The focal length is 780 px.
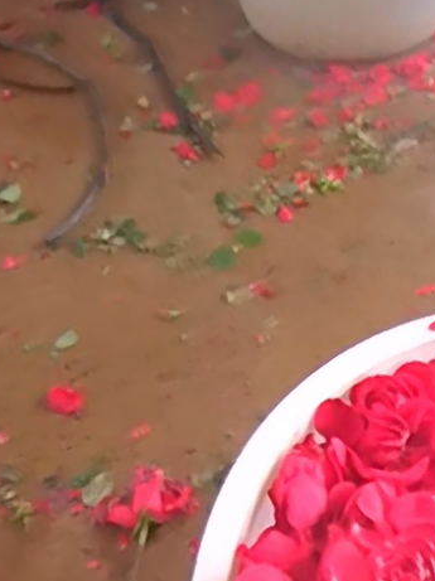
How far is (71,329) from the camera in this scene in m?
1.158

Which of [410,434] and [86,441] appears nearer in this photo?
[410,434]

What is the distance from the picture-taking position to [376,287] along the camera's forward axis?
1176 mm

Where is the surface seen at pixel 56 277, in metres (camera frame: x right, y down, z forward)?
(-0.251, -0.020, 1.227)

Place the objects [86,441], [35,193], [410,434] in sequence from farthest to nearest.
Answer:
1. [35,193]
2. [86,441]
3. [410,434]

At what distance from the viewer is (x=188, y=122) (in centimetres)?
138.9

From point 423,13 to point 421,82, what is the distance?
12.7 cm

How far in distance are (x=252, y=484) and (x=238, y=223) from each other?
27.73 inches

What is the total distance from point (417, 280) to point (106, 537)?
57.9cm

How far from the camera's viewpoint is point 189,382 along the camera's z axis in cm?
109.5

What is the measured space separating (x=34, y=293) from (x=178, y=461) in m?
0.364

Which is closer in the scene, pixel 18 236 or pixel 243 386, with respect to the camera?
pixel 243 386

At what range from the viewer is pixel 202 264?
3.975ft

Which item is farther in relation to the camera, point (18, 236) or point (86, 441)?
point (18, 236)

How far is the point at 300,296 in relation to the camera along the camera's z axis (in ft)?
3.833

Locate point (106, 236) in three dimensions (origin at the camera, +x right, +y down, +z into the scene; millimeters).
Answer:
(-178, -88, 1263)

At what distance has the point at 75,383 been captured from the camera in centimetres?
109.9

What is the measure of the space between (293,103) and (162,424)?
2.149 ft

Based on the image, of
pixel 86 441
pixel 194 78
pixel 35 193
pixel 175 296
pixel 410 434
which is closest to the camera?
pixel 410 434

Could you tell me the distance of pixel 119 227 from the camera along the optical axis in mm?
1265

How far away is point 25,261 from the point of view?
1.245 meters

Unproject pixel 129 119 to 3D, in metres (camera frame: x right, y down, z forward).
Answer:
(-0.161, -0.313, 1.421)

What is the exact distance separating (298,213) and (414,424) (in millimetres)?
702
